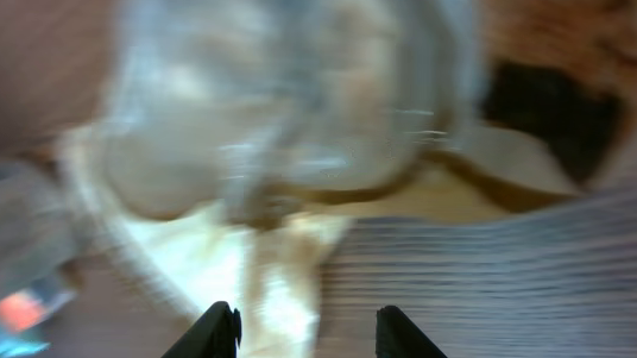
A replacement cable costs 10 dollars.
**Question:** Guess how far the bag at <295, 125> is from the lens. Use m. Number only.
**Answer:** 0.138

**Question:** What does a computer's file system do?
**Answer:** It organizes how files are stored and found on a drive.

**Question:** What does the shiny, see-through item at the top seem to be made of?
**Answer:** Clear plastic

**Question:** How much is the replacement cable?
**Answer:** 10 dollars

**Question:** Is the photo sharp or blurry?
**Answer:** Very blurry

**Question:** Could you tell me how far apart the bag at <295, 125> and pixel <7, 264> really are (m)? Number only.
**Answer:** 0.153

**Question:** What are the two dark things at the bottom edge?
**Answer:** Gripper fingertips

